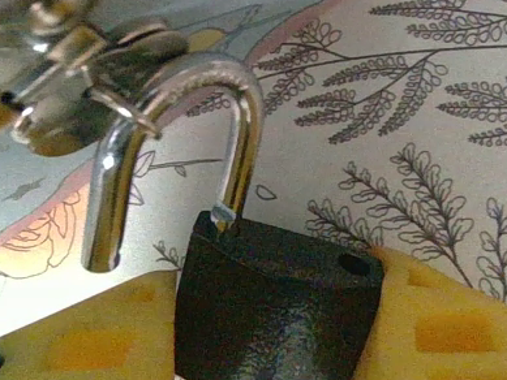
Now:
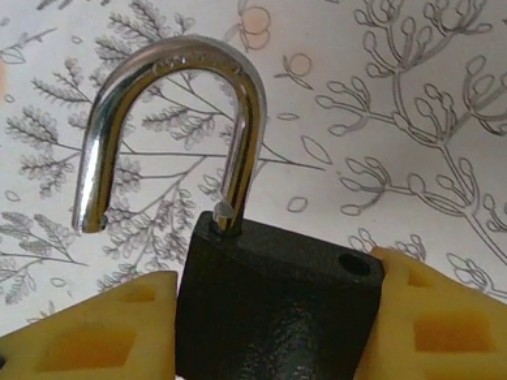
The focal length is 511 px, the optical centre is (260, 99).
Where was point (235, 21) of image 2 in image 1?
out of view
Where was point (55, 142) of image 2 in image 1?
hidden
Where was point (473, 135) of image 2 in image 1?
out of view
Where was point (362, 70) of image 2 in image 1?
out of view
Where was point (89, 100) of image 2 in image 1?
hidden
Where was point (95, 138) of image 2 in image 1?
moved
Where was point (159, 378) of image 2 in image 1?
on the gripper
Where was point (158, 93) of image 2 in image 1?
hidden
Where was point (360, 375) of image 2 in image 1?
on the gripper
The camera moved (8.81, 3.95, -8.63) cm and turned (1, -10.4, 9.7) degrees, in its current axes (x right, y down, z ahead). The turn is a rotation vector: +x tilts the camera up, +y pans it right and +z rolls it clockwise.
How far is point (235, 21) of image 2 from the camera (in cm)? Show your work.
Same point in image 1: out of view, so can't triangulate
Depth ≈ 16.1 cm
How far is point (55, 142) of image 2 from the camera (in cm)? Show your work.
Same point in image 1: hidden, so can't triangulate
Depth ≈ 18.5 cm
